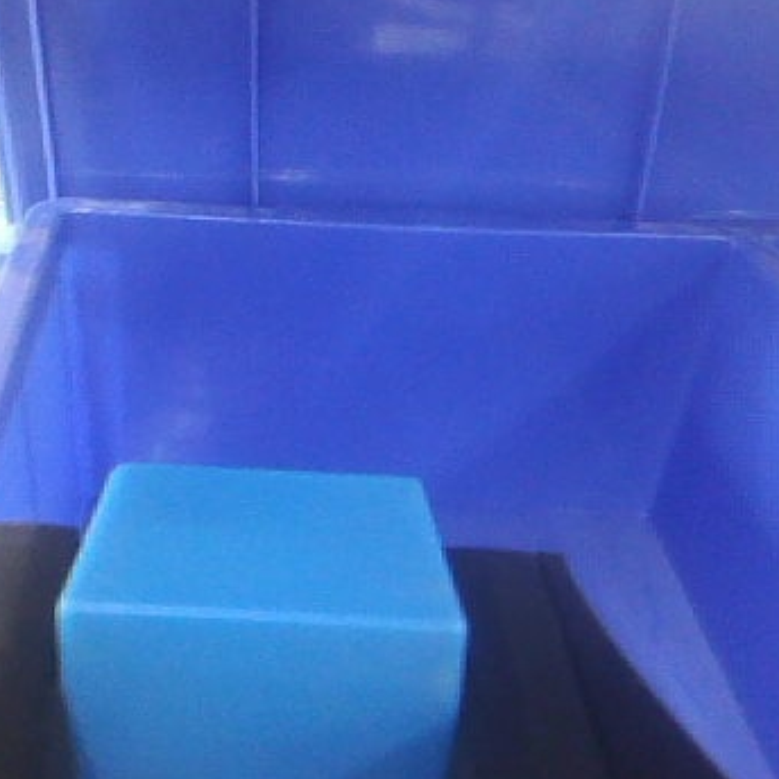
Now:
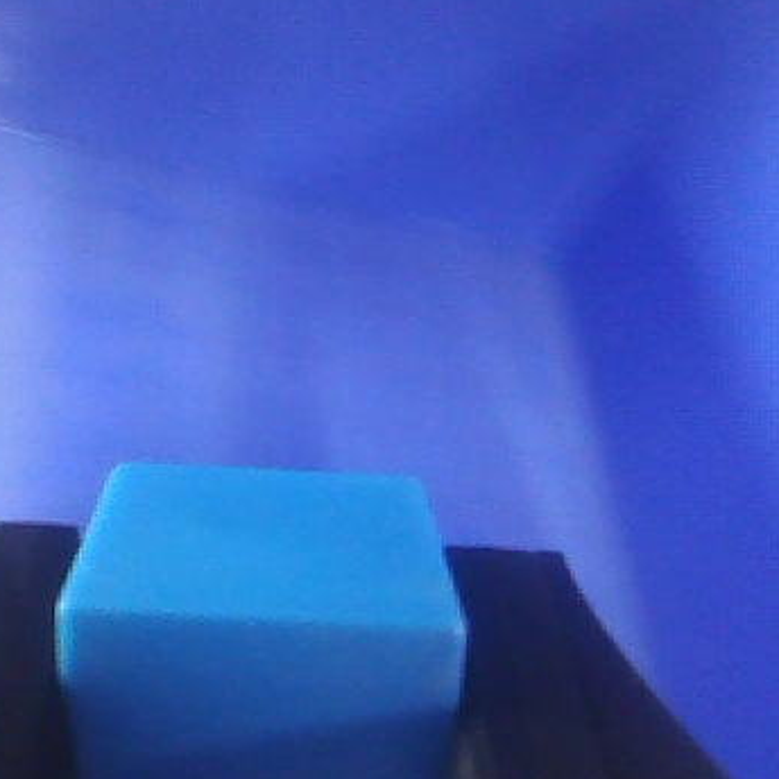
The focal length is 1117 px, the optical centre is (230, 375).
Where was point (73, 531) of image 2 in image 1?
on the gripper
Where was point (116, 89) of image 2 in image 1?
[280, 447]
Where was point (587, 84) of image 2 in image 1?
[636, 385]
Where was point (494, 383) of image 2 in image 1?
[621, 628]
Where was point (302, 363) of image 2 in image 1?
hidden
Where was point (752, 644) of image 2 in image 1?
out of view
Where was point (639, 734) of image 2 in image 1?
on the gripper
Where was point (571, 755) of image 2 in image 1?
on the gripper
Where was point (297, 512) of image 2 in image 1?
moved
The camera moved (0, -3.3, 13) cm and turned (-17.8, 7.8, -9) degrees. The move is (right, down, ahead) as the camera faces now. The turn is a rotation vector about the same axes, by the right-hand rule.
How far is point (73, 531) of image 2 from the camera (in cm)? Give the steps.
In image 1: it moves with the camera, so can't triangulate
Estimated depth ≈ 10.5 cm
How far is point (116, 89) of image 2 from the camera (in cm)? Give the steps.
In image 1: (280, 447)
Lens distortion: small
With the camera's turn undone = (280, 447) rotated by (17.8, -7.8, 9) degrees = (142, 90)
Parallax in x = 142 − 116 = 26 px
Pixels from centre = 142 − 230 = -88 px
Depth = (focal length × move right − pixels from centre × move ahead) ÷ parallax = (1117 × 0 − (-88) × 13) ÷ 26 = (0 − (-1144)) ÷ 26 = 1144 ÷ 26 = 44.0 cm
